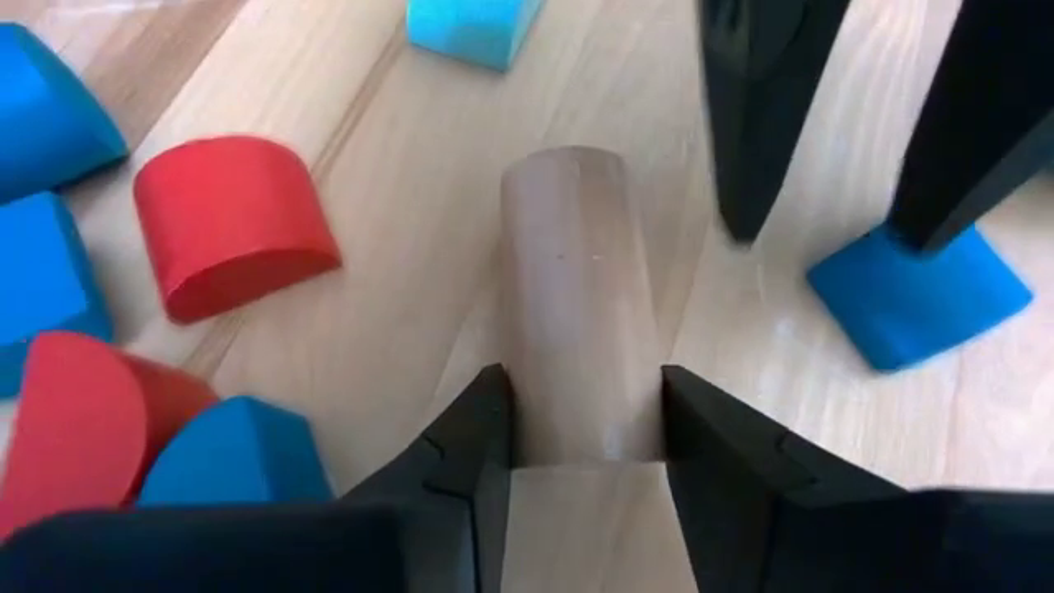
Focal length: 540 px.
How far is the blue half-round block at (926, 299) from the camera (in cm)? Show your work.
Physical span ~ 2.9 cm
Edge pixels: (882, 226), (955, 346)
Apparent span = sqrt((955 - 882)**2 + (346 - 226)**2) = 140 px
Depth = focal length * physical span / apparent span = 540 * 2.9 / 140 = 11.2 cm
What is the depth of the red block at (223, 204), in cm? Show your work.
Physical span ~ 3.4 cm
Edge pixels: (199, 140), (259, 297)
Apparent span = sqrt((259 - 199)**2 + (297 - 140)**2) = 168 px
Depth = focal length * physical span / apparent span = 540 * 3.4 / 168 = 10.9 cm
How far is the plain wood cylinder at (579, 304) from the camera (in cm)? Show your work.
Physical span ~ 5.8 cm
Edge pixels: (572, 147), (586, 461)
Apparent span = sqrt((586 - 572)**2 + (461 - 147)**2) = 314 px
Depth = focal length * physical span / apparent span = 540 * 5.8 / 314 = 10.0 cm
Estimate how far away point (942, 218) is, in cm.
9.9
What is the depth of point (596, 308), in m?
0.095
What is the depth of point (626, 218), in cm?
10.4
